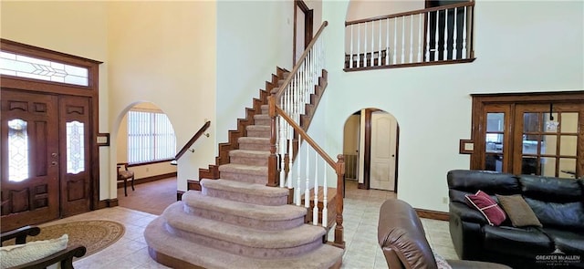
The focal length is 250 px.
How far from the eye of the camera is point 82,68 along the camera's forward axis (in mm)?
4363

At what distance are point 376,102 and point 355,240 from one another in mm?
2442

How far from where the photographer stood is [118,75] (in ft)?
15.2

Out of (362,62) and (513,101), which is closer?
(513,101)

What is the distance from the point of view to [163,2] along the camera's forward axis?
13.7 ft

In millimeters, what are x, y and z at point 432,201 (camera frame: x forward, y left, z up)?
(4242, -2374, -1129)

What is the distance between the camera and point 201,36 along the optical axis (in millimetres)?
3881

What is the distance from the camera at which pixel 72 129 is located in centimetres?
426

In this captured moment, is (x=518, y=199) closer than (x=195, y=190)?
Yes

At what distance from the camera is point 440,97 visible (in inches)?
164

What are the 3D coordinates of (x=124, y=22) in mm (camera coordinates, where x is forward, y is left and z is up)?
(4508, 3015, 2021)

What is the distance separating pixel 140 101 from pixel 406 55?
5520 millimetres

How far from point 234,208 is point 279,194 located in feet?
1.77

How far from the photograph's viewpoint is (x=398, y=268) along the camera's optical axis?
1.39 m

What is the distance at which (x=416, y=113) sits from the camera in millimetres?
4305

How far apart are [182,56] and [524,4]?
5269 mm

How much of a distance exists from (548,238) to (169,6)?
5729mm

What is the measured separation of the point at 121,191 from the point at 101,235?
2.77 m

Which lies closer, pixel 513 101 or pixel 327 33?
pixel 513 101

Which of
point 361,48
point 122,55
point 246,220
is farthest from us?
point 361,48

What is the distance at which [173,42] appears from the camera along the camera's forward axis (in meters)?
4.12

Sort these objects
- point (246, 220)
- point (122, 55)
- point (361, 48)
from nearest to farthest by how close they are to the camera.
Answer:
point (246, 220) < point (122, 55) < point (361, 48)

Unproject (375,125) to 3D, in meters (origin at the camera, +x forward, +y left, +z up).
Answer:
(6.48, -2.16, 0.24)
